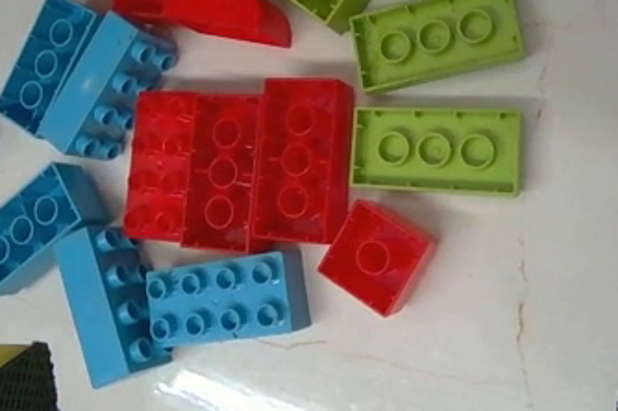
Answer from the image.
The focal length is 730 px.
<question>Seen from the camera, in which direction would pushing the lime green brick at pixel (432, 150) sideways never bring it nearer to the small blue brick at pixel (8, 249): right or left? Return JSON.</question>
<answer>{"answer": "right"}</answer>
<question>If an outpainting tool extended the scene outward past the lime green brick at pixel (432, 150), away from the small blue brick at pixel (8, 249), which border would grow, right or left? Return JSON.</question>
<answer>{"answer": "right"}</answer>
